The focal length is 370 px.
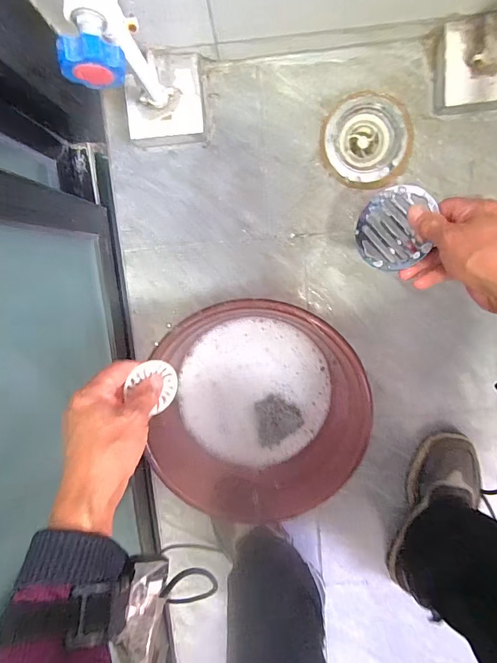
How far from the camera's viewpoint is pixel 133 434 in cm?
32.3

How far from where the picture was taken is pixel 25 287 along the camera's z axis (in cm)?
44.7

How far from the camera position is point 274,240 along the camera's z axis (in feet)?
1.889

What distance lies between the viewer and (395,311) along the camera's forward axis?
593 millimetres

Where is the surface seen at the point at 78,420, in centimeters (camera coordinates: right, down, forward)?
(-14.4, 7.6, 31.7)

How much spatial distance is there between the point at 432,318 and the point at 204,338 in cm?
36.3

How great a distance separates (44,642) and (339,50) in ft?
2.357

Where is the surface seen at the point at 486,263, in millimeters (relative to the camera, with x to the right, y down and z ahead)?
(208, -59, 327)

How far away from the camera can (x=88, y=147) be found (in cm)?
55.4

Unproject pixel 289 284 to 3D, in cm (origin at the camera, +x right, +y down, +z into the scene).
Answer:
(6.4, -7.4, 58.5)

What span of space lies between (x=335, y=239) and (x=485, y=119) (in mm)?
271

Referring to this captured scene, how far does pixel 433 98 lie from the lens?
21.21 inches

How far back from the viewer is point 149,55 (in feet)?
1.627

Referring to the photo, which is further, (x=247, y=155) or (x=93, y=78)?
(x=247, y=155)

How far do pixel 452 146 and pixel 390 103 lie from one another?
11.1 cm

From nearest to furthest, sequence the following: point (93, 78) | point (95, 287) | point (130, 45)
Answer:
point (93, 78) < point (130, 45) < point (95, 287)

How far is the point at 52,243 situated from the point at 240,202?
0.879ft

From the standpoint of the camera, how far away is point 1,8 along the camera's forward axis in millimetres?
352

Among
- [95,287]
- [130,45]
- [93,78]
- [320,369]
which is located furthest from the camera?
[320,369]

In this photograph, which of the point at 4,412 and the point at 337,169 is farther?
the point at 337,169

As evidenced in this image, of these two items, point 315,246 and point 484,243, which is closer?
point 484,243

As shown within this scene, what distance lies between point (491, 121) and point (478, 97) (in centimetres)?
4.8

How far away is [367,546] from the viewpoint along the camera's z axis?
67.1 cm
